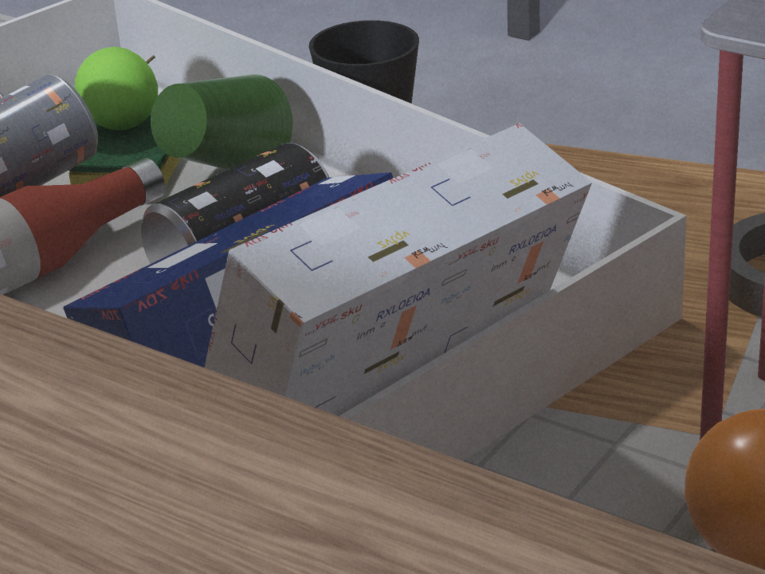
distance from camera to pixel (293, 71) = 1280 mm
nearer of pixel (559, 136) and the cup at (221, 119) = the cup at (221, 119)
sensor-to-box at (396, 273) distance = 843 mm
depth reading for pixel (484, 269) = 905 mm
depth reading for the bottle at (66, 218) = 1146 mm
pixel (62, 9) distance from lens = 1397 mm
camera range gap pixel (18, 234) over pixel (713, 265) = 219 mm
camera depth of pixel (249, 101) = 1224 mm
